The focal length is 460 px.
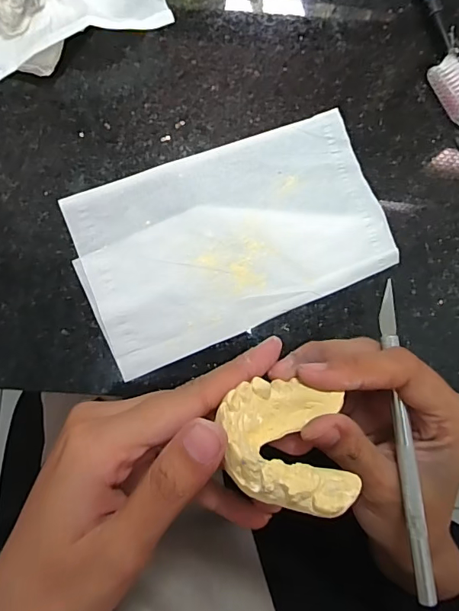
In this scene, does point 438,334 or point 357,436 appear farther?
point 438,334

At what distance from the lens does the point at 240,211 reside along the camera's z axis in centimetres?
26.2

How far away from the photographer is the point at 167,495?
0.502ft

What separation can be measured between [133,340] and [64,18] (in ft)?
0.57

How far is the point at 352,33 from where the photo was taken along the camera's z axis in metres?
0.28

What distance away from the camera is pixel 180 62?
0.27 metres

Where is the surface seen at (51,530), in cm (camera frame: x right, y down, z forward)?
(-6.3, 7.9, 16.1)

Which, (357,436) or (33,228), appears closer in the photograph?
(357,436)

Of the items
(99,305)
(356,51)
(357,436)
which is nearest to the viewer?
(357,436)

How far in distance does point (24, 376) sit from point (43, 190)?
10.3cm

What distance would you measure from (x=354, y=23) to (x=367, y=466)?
26.0 centimetres

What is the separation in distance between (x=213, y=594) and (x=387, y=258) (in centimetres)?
22.1

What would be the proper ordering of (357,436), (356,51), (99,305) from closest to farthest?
(357,436) → (99,305) → (356,51)

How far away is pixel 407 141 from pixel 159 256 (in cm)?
16.7

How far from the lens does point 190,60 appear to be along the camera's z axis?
271 mm

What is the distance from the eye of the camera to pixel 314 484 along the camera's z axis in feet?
0.49

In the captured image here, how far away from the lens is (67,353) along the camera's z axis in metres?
0.25

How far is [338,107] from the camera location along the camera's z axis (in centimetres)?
27.7

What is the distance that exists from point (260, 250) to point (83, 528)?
16.5cm

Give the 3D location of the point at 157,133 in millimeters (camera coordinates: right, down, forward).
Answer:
(-42, -100, 265)

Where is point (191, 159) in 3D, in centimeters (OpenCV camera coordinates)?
(-2.2, -8.4, 26.4)

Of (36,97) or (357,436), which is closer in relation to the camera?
(357,436)

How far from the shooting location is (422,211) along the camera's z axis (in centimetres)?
27.7
